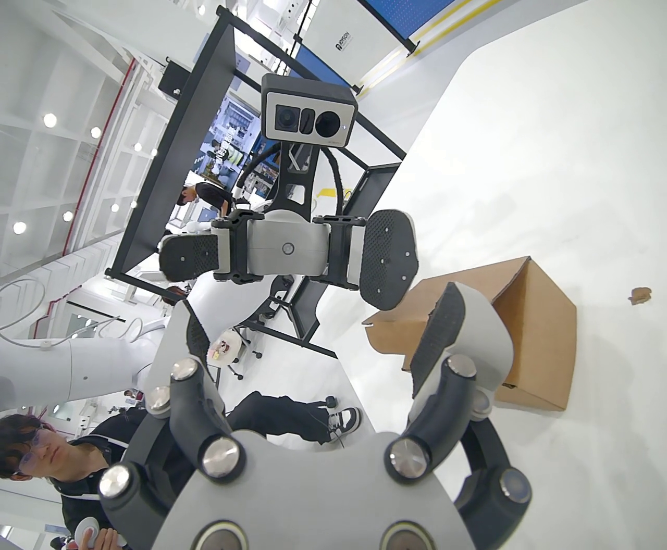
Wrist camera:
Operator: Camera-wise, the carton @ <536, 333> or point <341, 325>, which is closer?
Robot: The closer one is the carton @ <536, 333>.
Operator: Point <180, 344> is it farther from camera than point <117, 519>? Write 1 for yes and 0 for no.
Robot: 1
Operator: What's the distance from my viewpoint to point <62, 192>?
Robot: 408.5 cm or so.
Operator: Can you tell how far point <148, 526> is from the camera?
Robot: Somewhere near 5.4 cm.
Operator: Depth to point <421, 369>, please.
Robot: Looks like 8.3 cm.
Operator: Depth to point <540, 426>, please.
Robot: 17.3 cm from the camera.
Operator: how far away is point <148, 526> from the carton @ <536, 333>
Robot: About 19.4 cm.
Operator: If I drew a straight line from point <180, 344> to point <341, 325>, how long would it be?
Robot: Looks like 36.7 cm.
